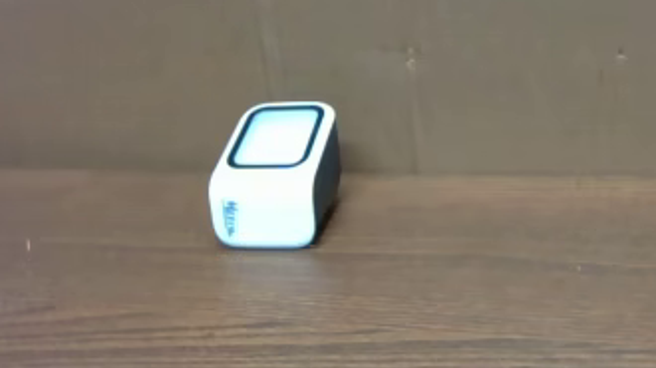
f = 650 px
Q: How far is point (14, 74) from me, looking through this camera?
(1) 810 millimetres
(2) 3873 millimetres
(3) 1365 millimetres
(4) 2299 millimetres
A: 1
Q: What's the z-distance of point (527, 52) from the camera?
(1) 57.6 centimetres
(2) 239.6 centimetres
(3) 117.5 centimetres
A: 1
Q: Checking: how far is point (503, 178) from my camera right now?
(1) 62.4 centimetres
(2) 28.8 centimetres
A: 1
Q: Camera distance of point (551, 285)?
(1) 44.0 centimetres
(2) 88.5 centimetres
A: 1
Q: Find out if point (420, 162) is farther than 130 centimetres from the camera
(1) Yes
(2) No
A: 2
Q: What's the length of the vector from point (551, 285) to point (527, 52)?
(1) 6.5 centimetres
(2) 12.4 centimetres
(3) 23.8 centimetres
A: 3
